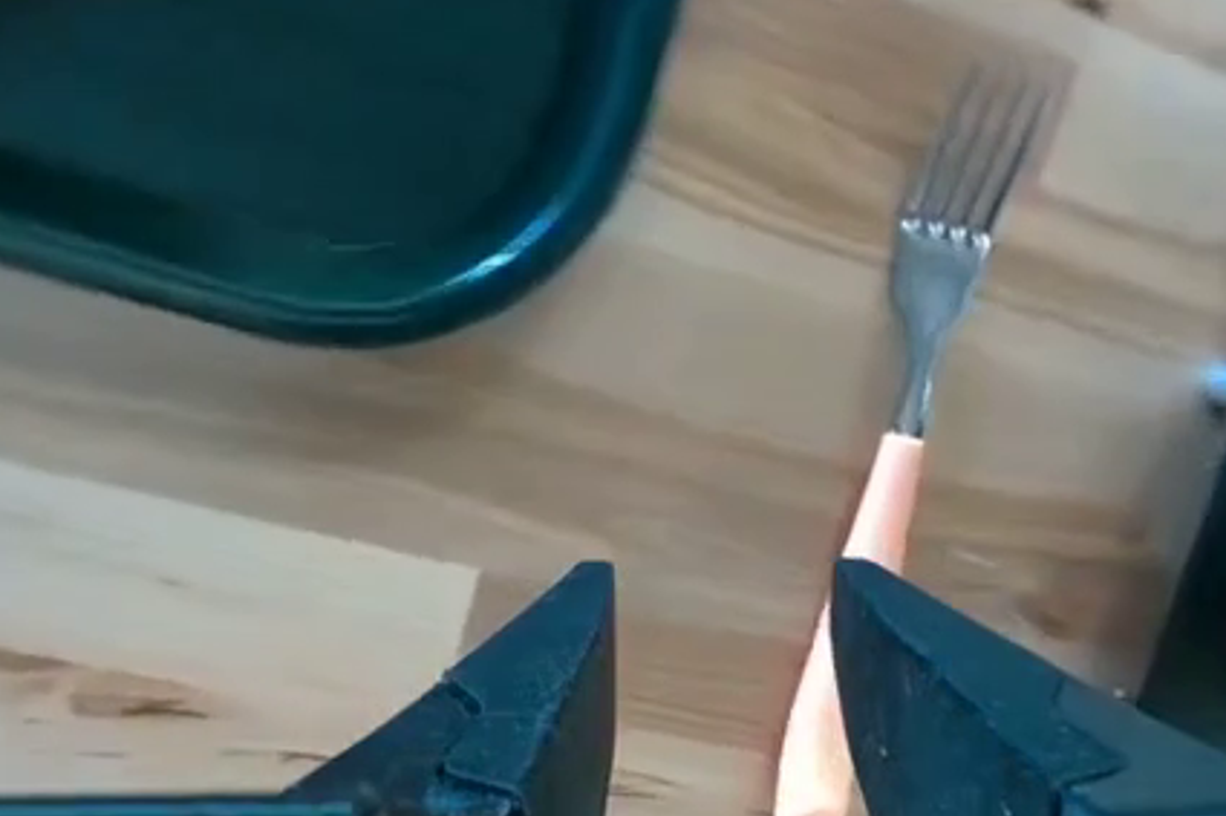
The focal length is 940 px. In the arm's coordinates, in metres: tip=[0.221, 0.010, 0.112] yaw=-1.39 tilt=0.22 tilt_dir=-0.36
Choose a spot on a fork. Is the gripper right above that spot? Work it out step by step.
Fork: at (964, 177)
Where the gripper would land: (630, 423)
Offset right in the image ≈ 0.087 m
Offset up in the image ≈ 0.062 m
Image right, in the arm's axes = (cos(yaw), sin(yaw)) = (cos(-1.39), sin(-1.39)) = (0.180, -0.984)
Image up, in the arm's axes = (-sin(yaw), cos(yaw)) = (0.984, 0.180)
Move = offset right × image right + offset up × image up = 0.087 × (0.180, -0.984) + 0.062 × (0.984, 0.180) = (0.077, -0.074) m
Target = tip + move = (0.221, 0.010) + (0.077, -0.074) = (0.298, -0.064) m
Length of the move = √(0.077² + (-0.074)²) = 0.107 m
Lined up (within 0.02 m)? 0.107 ≥ 0.02, so no
